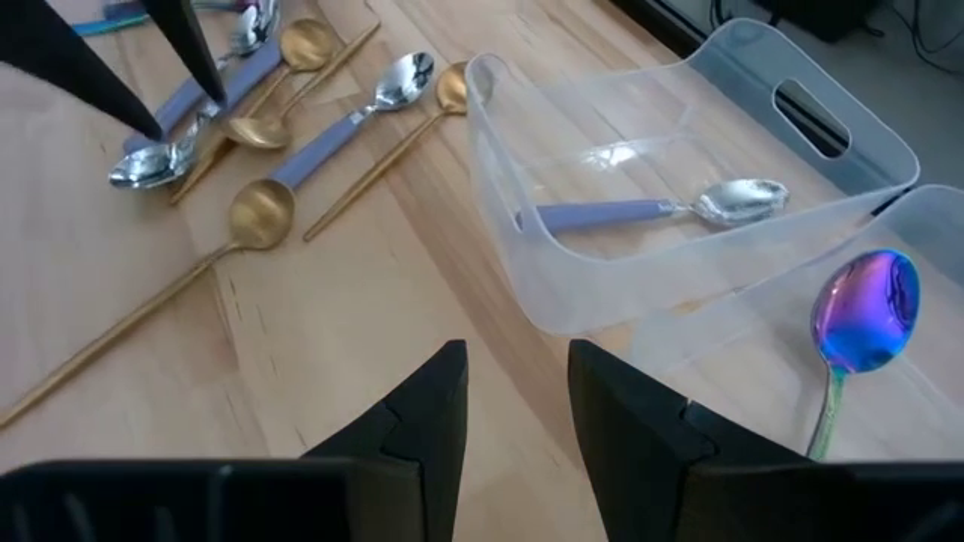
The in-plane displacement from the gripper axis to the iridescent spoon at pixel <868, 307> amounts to 0.17 m to the right and 0.04 m down.
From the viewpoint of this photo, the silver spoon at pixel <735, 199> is 0.29 m away.
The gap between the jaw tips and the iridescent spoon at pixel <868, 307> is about 0.21 m.
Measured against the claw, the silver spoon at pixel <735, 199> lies right.
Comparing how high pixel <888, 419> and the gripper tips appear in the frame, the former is lower.
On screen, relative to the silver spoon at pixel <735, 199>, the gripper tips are lower.
